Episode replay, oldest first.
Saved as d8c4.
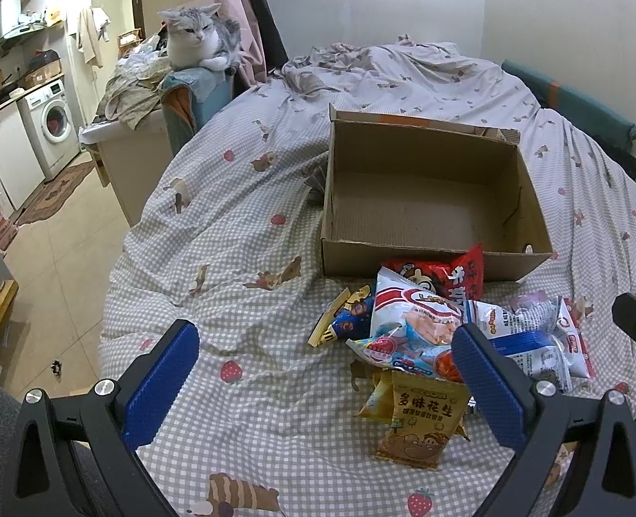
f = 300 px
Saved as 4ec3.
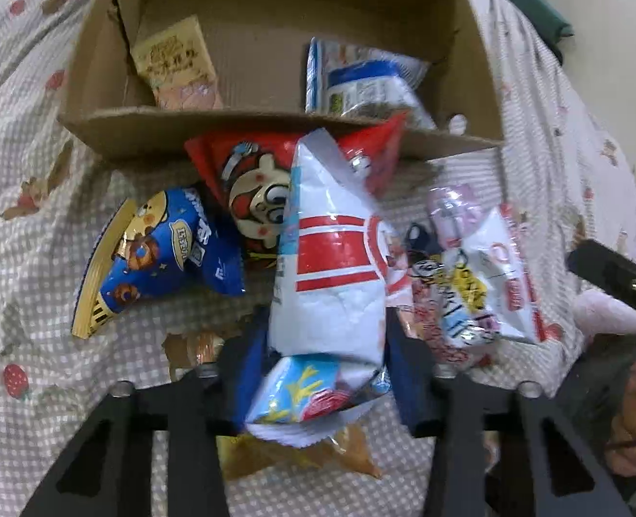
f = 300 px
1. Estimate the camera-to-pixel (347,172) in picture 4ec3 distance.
11.0 centimeters
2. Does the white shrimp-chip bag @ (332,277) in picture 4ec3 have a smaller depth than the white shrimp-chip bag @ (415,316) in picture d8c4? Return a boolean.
true
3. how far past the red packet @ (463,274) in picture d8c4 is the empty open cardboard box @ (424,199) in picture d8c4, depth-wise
16.2 centimeters
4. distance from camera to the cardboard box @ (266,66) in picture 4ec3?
20.3 centimeters
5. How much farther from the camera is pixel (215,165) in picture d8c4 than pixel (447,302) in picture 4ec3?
32.2 centimeters
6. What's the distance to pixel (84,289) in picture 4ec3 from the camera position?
11.3 centimeters
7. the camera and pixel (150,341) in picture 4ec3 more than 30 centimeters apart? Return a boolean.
false
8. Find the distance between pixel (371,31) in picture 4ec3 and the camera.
23.6 centimeters
